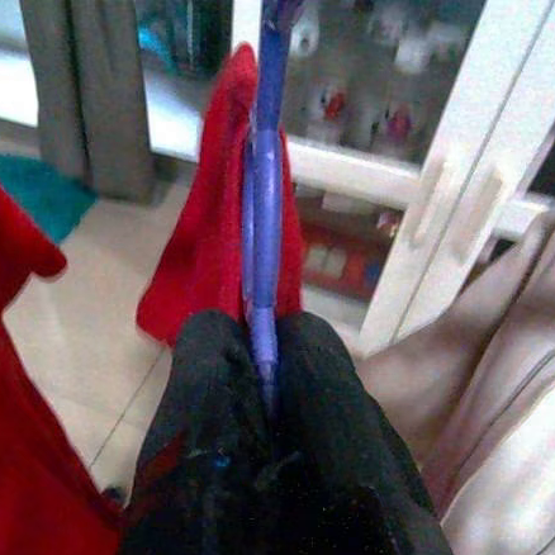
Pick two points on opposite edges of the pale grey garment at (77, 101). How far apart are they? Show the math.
True size ≈ 23.6 cm
Edge pixels: (39, 106), (144, 93)
Apparent size = sqrt((144 - 39)^2 + (106 - 93)^2) = 106 px
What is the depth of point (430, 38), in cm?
66.8
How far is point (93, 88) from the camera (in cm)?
106.6
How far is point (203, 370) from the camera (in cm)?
7.1
